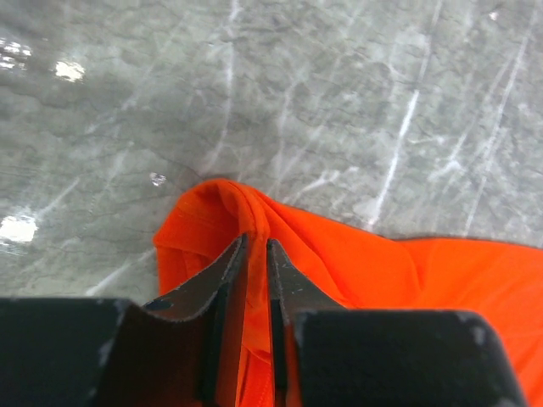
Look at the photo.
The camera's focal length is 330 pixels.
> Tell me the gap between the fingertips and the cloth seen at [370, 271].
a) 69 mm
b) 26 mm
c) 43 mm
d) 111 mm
d
